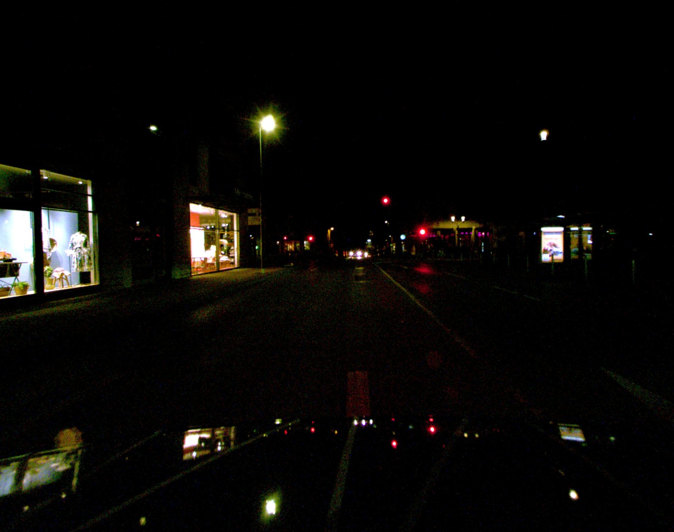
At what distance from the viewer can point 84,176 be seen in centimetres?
994

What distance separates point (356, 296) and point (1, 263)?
29.5 ft

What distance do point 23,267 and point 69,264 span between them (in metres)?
1.31

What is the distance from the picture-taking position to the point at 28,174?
8.61 meters

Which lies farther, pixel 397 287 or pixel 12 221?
pixel 397 287

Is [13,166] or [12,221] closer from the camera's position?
[13,166]

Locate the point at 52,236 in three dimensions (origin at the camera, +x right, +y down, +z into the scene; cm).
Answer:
(-833, -89, 1024)

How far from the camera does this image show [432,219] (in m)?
37.8

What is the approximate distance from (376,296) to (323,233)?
49541 millimetres

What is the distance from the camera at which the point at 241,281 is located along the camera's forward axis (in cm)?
1519

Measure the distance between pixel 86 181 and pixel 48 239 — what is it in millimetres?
1957

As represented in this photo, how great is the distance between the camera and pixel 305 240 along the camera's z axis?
54091 mm

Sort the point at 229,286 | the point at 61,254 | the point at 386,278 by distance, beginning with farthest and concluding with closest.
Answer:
the point at 386,278
the point at 229,286
the point at 61,254

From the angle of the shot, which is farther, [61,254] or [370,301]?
[61,254]

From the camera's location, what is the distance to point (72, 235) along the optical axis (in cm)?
1083

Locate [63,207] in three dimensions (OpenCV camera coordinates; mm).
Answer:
(-9167, -1988, 11675)

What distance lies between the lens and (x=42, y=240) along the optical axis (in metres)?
9.57

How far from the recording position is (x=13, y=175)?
31.4 ft

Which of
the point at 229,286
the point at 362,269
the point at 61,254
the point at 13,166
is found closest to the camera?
the point at 13,166

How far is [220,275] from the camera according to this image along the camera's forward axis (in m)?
17.8

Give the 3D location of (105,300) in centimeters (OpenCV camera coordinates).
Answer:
(-671, 100, 1013)

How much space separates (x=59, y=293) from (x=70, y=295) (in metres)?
0.25

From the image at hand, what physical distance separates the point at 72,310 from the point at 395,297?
8.52 m
